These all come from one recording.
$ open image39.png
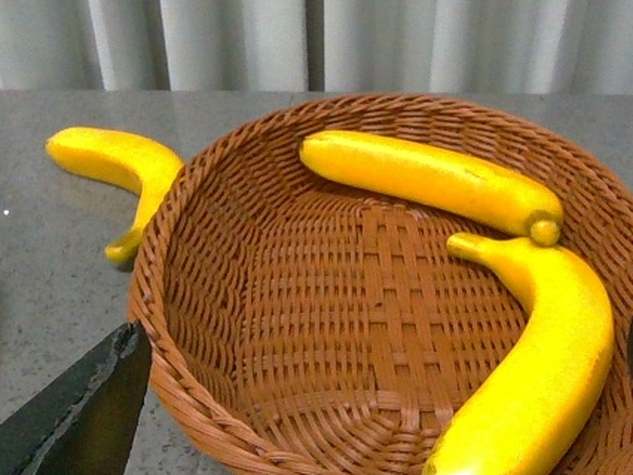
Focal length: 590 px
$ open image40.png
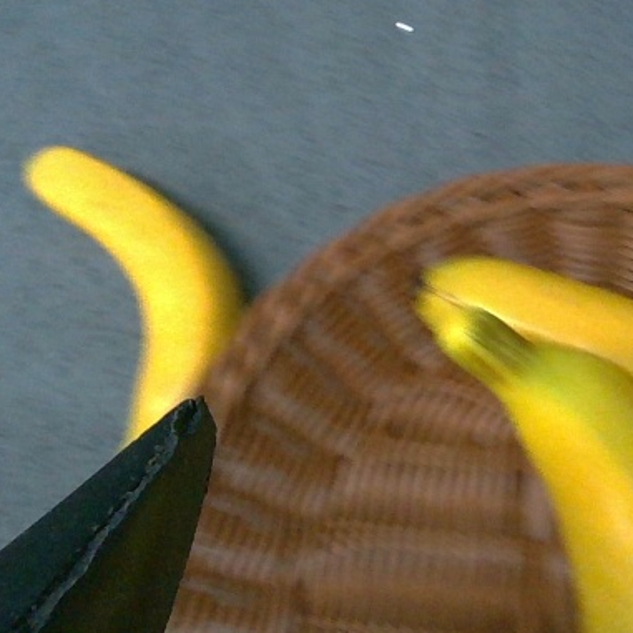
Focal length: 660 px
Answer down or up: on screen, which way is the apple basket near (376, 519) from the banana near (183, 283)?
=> down
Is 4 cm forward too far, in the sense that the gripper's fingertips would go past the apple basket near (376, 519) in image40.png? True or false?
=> false
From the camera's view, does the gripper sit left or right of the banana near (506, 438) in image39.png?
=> left
